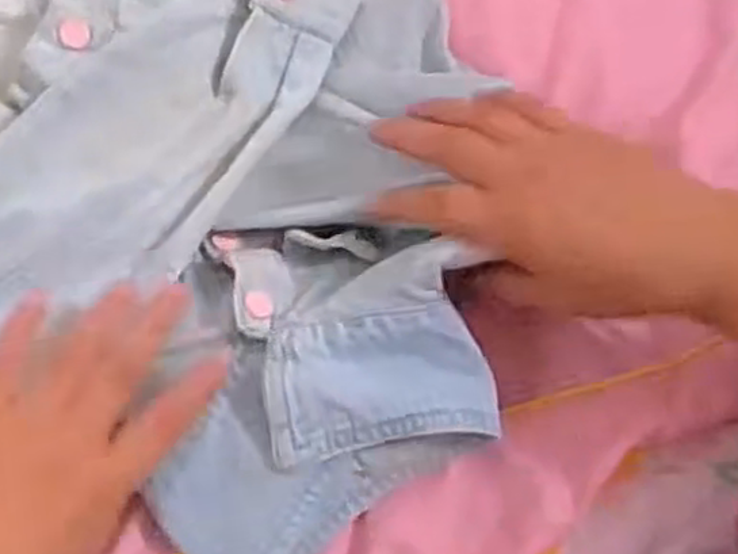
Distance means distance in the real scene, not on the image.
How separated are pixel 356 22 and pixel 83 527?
295 mm

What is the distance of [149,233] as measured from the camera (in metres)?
0.44

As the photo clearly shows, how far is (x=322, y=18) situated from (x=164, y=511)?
0.27 m

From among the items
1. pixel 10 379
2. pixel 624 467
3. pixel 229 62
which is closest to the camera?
pixel 10 379

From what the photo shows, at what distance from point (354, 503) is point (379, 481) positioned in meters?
0.02

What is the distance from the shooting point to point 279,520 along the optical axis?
408 millimetres

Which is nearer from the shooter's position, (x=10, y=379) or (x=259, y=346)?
(x=10, y=379)

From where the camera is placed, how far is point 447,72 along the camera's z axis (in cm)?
48.6

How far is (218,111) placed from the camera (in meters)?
0.46

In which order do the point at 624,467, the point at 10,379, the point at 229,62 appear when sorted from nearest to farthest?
the point at 10,379 < the point at 624,467 < the point at 229,62

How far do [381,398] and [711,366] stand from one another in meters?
0.16

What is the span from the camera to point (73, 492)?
14.49 inches

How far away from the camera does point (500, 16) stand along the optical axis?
1.664 feet

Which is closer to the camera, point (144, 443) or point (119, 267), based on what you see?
point (144, 443)

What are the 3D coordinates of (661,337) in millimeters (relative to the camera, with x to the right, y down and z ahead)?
(143, 29, 455)

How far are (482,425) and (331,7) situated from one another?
9.51 inches

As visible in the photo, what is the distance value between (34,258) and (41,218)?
0.02 meters

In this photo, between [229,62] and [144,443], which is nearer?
[144,443]

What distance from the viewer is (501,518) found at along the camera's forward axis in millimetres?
430

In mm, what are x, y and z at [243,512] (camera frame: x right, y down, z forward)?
(-56, 103, 408)

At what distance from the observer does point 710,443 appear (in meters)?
0.42

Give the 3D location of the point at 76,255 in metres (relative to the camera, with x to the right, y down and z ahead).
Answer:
(-0.139, -0.010, 0.430)

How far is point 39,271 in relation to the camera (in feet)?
1.39
